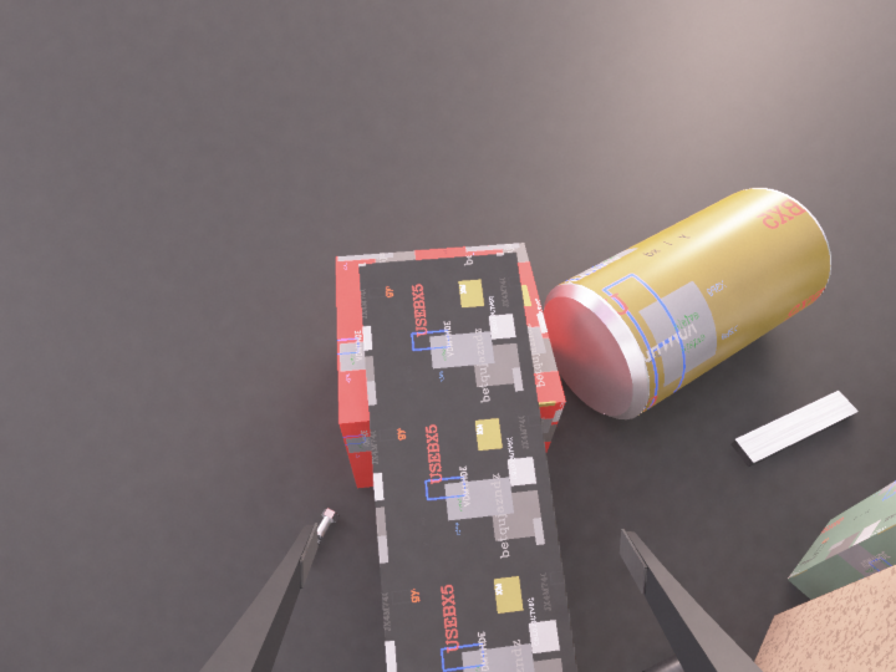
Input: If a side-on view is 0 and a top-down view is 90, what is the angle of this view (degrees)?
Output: about 55 deg
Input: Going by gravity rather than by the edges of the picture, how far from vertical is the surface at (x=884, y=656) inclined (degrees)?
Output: about 0 deg
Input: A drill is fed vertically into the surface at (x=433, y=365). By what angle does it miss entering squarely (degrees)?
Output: about 19 deg
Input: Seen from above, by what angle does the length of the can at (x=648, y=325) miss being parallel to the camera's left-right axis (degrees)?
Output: about 33 deg
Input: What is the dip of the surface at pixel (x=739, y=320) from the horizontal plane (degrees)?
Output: about 58 deg
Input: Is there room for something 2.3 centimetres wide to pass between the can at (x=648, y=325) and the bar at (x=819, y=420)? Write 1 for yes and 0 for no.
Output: 1
